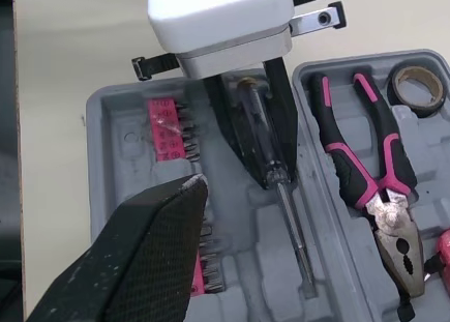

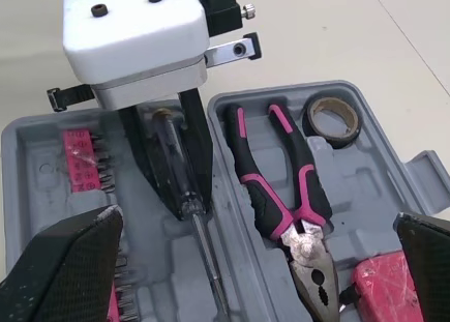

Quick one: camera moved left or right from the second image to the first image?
left

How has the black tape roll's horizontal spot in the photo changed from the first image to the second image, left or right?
left

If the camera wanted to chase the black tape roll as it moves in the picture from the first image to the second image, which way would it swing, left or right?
left

